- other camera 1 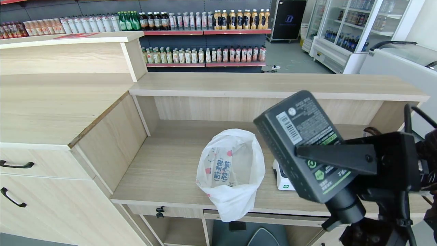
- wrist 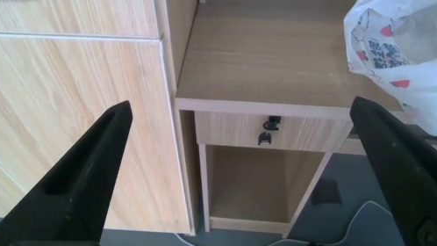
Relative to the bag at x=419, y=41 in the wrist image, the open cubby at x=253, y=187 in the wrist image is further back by 43.9 cm.
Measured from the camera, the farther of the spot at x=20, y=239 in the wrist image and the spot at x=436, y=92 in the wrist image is the spot at x=436, y=92 in the wrist image.
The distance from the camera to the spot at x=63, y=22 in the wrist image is 39.2 cm.
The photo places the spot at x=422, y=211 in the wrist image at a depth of 8.4 cm.
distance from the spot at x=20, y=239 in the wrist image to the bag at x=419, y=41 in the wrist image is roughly 74.1 cm
